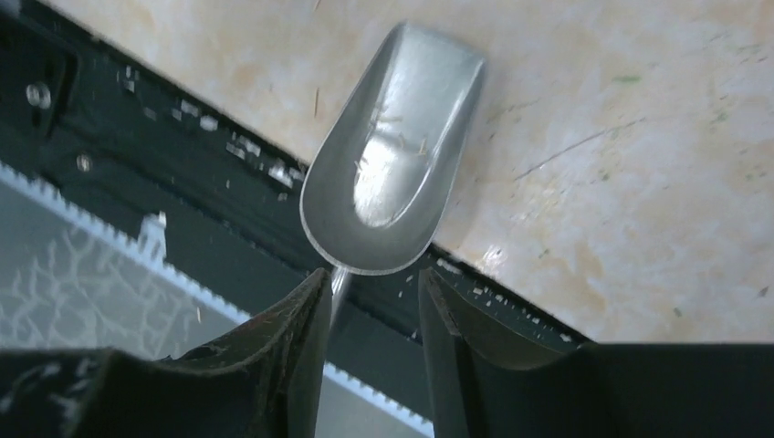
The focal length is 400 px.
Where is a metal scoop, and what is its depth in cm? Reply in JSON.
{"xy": [382, 171], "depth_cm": 25.8}
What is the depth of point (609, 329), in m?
0.265
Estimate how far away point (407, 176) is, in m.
0.257
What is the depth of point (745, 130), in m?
0.221
